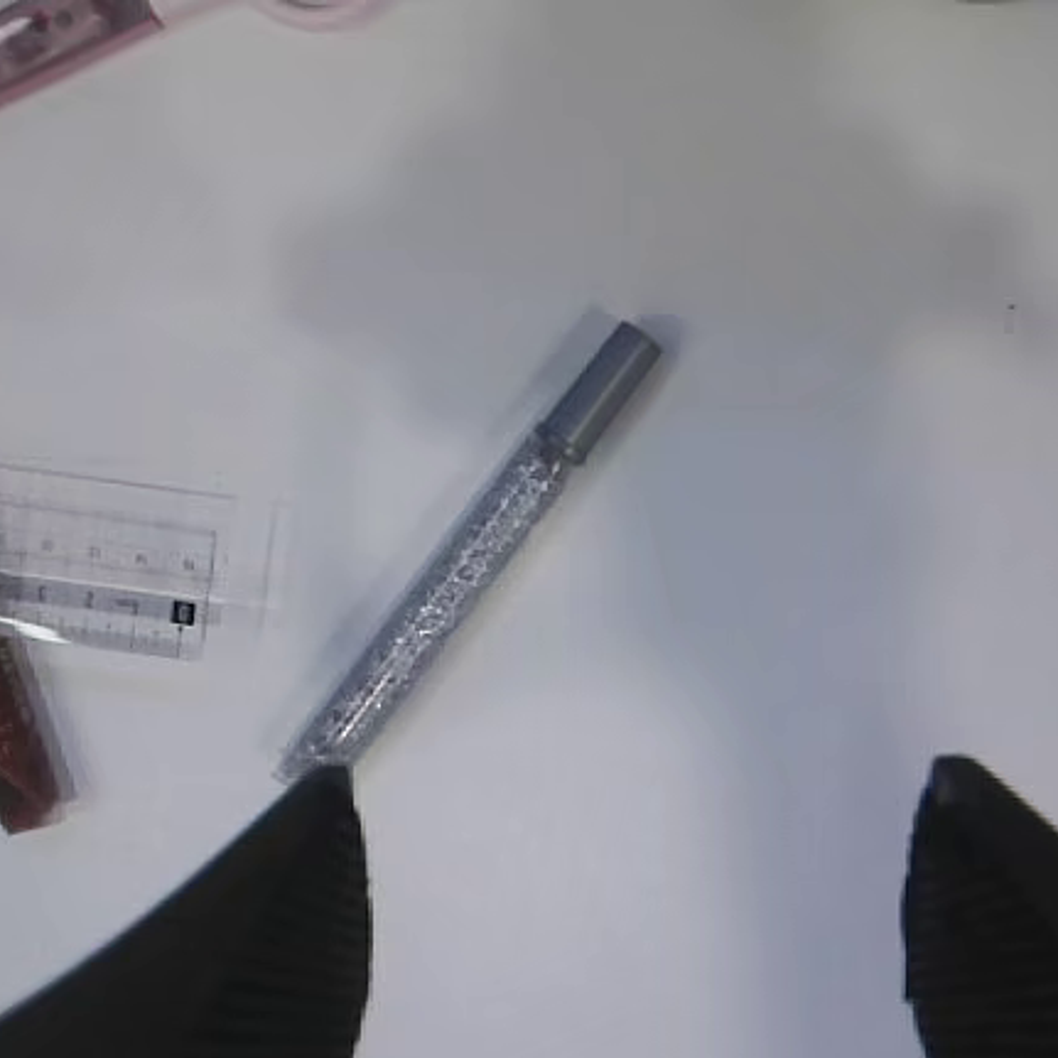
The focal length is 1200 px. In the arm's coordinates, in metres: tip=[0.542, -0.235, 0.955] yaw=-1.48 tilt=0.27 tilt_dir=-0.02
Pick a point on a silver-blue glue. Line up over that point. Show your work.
Silver-blue glue: pixel (472, 553)
Where the gripper would land: (600, 546)
Error right in the picture ≈ -0.029 m
Error up in the picture ≈ 0.001 m
Picture right, in the arm's axes = (cos(yaw), sin(yaw)) = (cos(-1.48), sin(-1.48)) = (0.091, -0.996)
Picture up, in the arm's axes = (-sin(yaw), cos(yaw)) = (0.996, 0.091)
Move = error right * picture right + error up * picture up = -0.029 * (0.091, -0.996) + 0.001 * (0.996, 0.091) = (-0.002, 0.029) m
New position = tip + move = (0.542, -0.235) + (-0.002, 0.029) = (0.540, -0.206) m
Distance to move = sqrt((-0.002)^2 + 0.029^2) = 0.029 m
Lined up to begin with (within 0.02 m)? 0.029 >= 0.02, so no
